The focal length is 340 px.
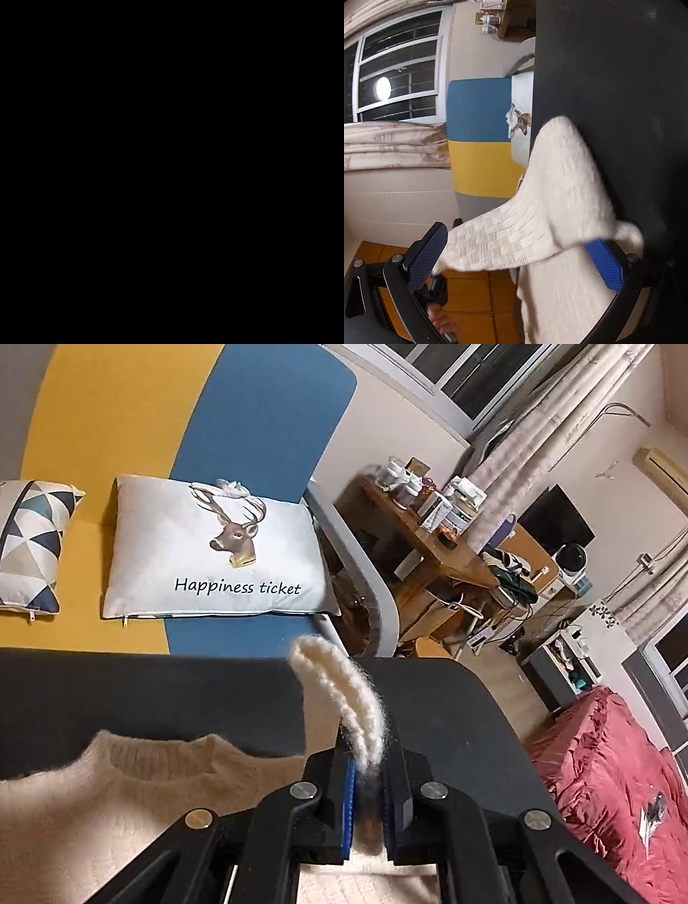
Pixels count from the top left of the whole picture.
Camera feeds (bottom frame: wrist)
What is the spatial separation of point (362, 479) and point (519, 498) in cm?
76.2

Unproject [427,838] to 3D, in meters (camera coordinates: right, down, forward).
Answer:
(0.018, 0.048, 0.063)

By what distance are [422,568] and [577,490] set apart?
1.784 metres

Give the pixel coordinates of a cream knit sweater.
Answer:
[17, 826]

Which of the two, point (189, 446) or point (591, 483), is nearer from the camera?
point (189, 446)

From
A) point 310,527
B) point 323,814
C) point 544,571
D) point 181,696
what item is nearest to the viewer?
point 323,814

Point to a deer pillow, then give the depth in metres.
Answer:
(209, 557), 0.591 metres

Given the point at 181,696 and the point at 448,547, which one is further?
the point at 448,547

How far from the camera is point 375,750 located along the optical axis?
0.097 metres

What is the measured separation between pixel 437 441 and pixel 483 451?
0.248 meters

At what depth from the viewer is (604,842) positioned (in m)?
0.600

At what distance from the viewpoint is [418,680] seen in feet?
1.795

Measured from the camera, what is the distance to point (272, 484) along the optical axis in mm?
787

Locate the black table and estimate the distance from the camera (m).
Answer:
(100, 689), 0.249 m

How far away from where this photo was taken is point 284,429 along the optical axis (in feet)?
2.327

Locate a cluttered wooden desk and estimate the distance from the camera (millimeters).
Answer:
(446,557), 1068 millimeters

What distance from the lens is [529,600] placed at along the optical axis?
5.483 ft

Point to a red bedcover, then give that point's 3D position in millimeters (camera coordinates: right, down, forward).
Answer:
(621, 788), at (917, 551, 734)

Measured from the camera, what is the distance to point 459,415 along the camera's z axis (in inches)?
48.51

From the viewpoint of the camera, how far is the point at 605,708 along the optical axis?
4.673 feet

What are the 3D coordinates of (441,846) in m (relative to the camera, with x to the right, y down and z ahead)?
(0.021, 0.049, 0.060)

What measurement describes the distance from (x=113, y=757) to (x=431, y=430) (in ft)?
4.695
